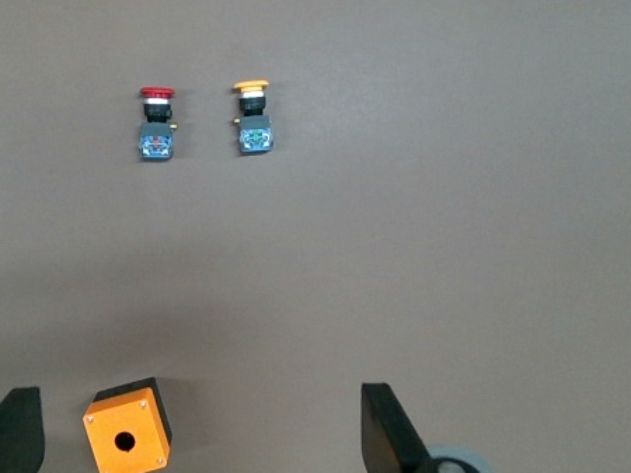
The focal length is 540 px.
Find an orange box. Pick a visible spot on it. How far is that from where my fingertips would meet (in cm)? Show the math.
Where the fingertips would meet: at (201, 395), depth ≈ 16.4 cm
Orange box: at (126, 423), depth ≈ 57.1 cm
Ahead = object depth - fingertip depth = 57.1 - 16.4 = 40.7 cm
Right of the fingertips ≈ -10.6 cm
Down from the fingertips ≈ 17.9 cm
Straight-line distance = sqrt(ahead^2 + right^2 + down^2) = sqrt(40.7^2 + (-10.6)^2 + 17.9^2) = 45.7 cm
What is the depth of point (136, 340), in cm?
62.8
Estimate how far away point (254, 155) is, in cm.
61.7
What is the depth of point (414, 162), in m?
0.620
